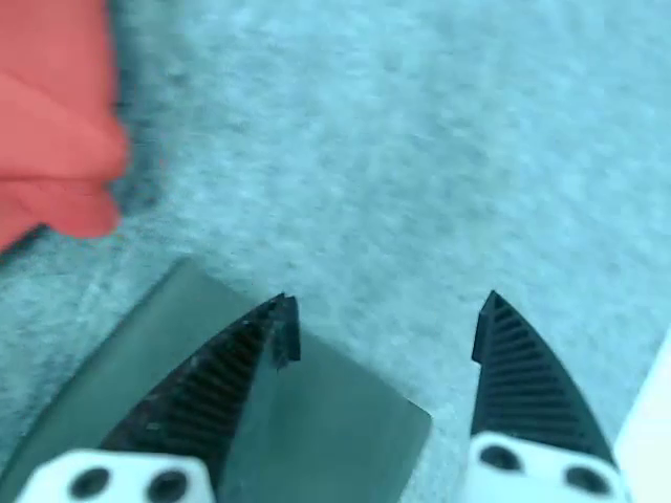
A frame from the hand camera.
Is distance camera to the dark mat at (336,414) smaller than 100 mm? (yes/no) no
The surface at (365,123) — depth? roughly 219 mm
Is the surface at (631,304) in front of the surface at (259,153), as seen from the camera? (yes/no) no
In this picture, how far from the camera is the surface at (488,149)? roughly 254 mm
